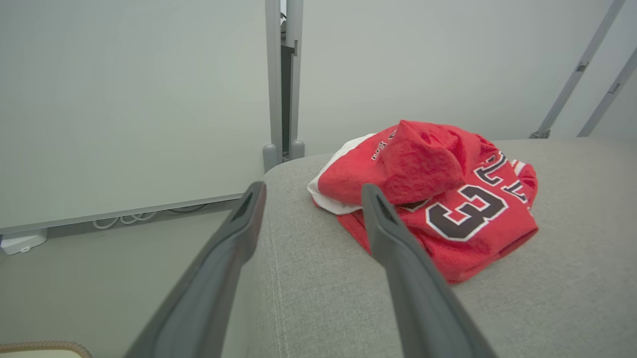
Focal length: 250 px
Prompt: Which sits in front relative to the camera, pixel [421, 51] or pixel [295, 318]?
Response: I'd say pixel [295, 318].

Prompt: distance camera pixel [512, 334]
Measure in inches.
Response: 7.7 inches or so.

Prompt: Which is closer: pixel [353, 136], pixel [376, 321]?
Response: Pixel [376, 321], by the look of it.

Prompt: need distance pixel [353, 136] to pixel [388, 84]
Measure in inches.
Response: About 7.0 inches apart.

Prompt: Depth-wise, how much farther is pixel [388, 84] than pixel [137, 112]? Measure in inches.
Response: Approximately 5.9 inches.

